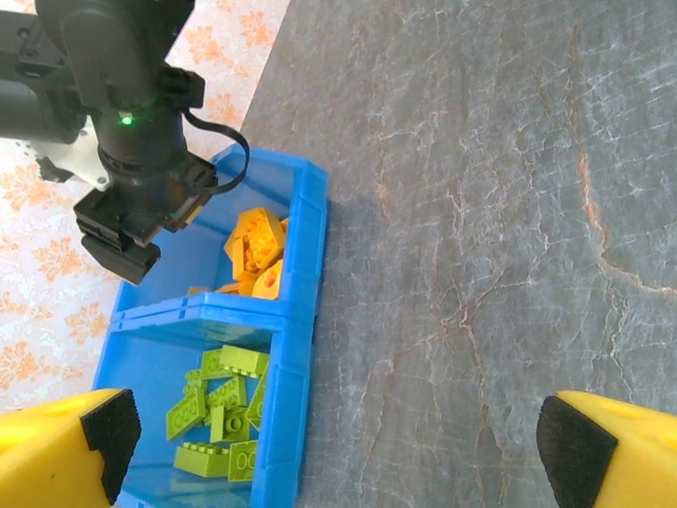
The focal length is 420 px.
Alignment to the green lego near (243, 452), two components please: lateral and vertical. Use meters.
0.085 metres to the left, 0.251 metres down

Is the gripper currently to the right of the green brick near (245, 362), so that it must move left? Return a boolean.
true

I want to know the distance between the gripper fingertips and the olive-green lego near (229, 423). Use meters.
0.342 metres

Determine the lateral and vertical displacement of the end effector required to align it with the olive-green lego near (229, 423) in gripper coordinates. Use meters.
0.104 metres to the left, 0.245 metres down

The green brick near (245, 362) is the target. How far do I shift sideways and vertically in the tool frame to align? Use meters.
0.087 metres to the left, 0.190 metres down

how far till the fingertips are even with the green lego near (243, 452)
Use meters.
0.188 metres

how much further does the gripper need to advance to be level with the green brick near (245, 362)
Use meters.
0.238 metres

